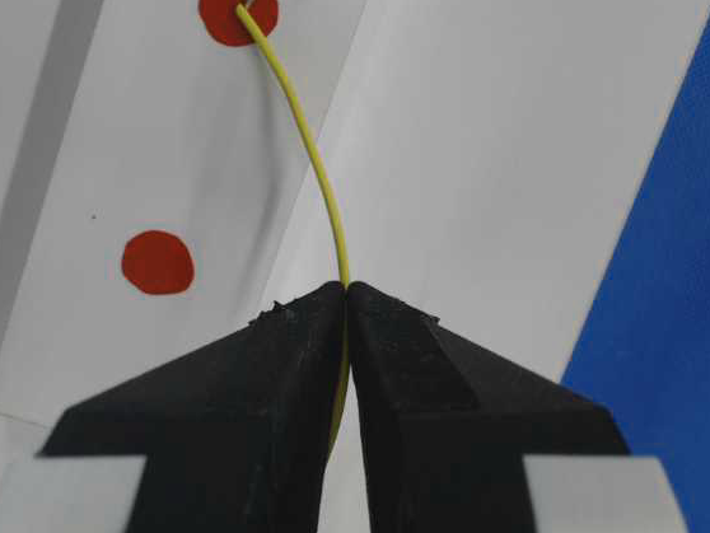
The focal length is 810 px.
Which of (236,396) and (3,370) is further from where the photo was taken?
(3,370)

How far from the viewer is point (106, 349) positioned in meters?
0.19

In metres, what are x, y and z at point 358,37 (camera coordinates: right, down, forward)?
(0.001, -0.055, 0.197)

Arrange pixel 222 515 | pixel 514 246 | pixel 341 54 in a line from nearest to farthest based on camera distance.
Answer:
pixel 222 515, pixel 341 54, pixel 514 246

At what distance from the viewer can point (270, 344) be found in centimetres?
10.9

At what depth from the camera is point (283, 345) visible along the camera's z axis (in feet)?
0.35

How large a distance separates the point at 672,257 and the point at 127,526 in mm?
195

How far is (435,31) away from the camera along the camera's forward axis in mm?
202

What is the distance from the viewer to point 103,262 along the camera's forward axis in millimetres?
183

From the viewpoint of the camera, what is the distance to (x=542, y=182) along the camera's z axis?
8.37 inches

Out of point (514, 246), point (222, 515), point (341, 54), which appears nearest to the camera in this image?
point (222, 515)

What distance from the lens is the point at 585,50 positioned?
20.7cm

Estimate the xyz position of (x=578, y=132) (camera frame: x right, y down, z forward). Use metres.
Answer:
(0.058, -0.035, 0.212)

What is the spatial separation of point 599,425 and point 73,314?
140 millimetres

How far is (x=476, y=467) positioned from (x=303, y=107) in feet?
0.41

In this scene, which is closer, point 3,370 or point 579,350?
point 3,370

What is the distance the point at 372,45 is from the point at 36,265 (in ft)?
0.31

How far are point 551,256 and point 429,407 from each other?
0.14 metres

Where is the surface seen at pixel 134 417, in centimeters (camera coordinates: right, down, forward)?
(-2.1, 1.4, 7.6)

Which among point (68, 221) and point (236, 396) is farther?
point (68, 221)

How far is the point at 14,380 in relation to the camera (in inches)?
7.32

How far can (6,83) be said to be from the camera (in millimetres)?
190
